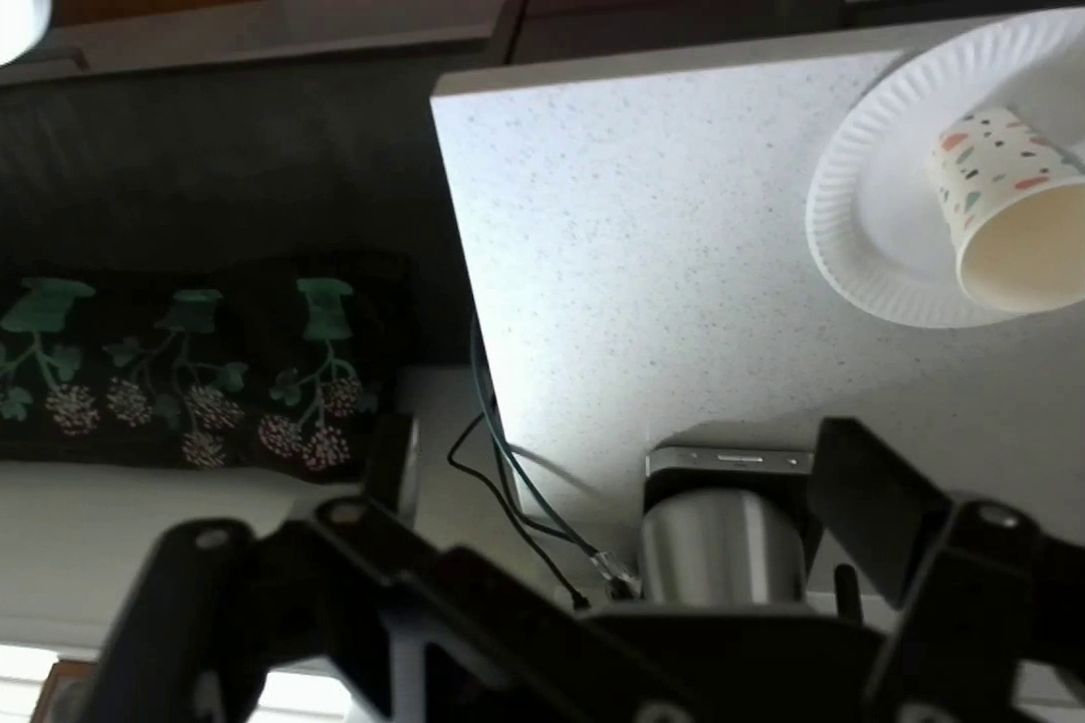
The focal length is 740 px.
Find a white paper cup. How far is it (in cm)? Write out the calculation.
Location: (1020, 249)
Endpoints: (1001, 109), (1056, 308)
Size in the image = √((1056 − 1001)² + (308 − 109)²) = 206 px
Actual size ≈ 12.6 cm
Depth = focal length × actual size / size in the image = 740 × 12.6 / 206 = 45.3 cm
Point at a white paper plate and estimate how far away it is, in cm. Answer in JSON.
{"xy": [1029, 63], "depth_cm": 43.6}
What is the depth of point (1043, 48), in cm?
43.0
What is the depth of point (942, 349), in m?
0.584
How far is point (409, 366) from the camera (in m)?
1.231
